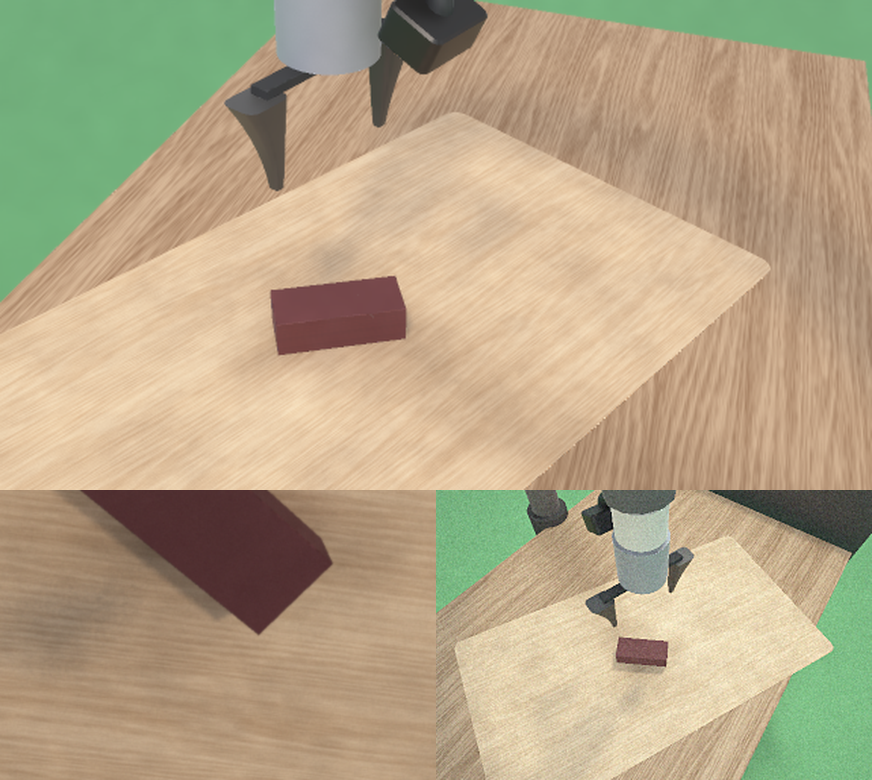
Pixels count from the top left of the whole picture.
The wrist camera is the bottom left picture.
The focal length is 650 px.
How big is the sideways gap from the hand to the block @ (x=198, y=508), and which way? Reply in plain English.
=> That's 0.007 m left.
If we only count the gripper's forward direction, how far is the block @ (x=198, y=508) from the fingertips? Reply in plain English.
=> Around 0.115 m forward.
